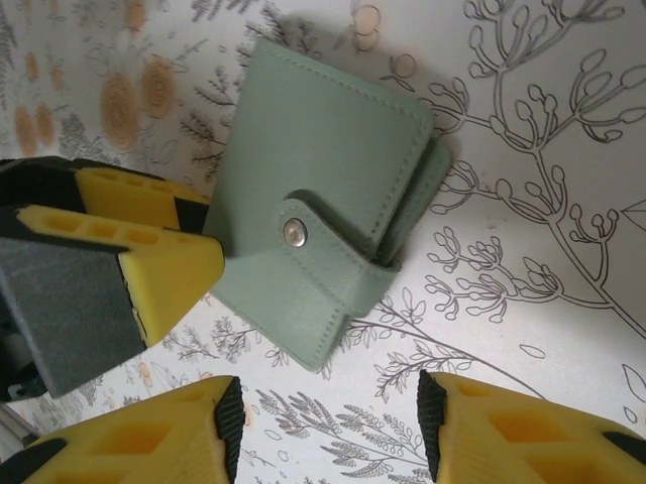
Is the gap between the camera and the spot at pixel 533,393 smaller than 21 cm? yes
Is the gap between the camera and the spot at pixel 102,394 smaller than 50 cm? yes
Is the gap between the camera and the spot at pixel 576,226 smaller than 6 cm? no
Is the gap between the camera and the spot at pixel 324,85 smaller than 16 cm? yes
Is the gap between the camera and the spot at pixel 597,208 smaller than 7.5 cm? no
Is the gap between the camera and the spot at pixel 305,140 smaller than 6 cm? no
